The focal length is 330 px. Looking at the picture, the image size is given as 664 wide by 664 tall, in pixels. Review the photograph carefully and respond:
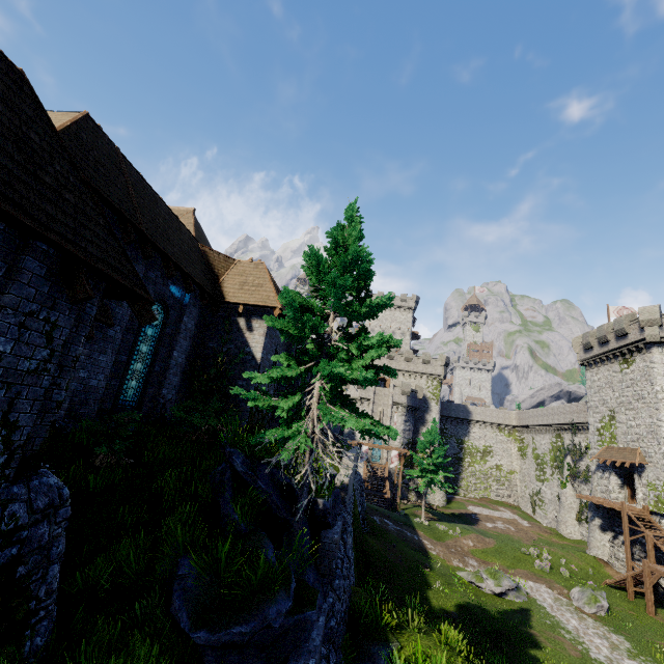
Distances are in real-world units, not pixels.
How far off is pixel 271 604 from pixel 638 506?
3731 cm

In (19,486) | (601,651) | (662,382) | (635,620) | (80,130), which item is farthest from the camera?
(662,382)

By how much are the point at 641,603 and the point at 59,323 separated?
124 ft

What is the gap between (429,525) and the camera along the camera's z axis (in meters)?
35.6

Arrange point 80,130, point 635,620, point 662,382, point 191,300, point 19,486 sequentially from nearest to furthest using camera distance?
point 19,486
point 80,130
point 191,300
point 635,620
point 662,382

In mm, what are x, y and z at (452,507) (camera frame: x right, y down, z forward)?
(17589, 25591, 48312)

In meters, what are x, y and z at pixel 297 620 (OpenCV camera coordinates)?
(-0.65, 5.40, 6.21)

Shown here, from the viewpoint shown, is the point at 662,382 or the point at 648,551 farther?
the point at 662,382

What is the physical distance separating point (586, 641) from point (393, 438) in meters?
21.5

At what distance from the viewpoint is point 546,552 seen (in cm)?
3056

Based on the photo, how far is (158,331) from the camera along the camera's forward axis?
40.5ft

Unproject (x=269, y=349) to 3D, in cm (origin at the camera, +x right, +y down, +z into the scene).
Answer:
(-300, 82, 1589)

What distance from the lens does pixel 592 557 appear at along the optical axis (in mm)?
31594

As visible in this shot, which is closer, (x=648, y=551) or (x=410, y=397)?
(x=648, y=551)

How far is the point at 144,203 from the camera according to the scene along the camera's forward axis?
11.6 meters

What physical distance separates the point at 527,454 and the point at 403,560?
43.9 meters

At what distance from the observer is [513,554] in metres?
30.5

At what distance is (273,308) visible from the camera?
15242mm

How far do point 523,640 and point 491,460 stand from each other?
153 feet

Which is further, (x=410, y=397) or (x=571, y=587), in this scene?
(x=410, y=397)

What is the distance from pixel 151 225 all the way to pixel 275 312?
5.80 m

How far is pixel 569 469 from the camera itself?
43.2 metres

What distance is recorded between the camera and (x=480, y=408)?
6144cm
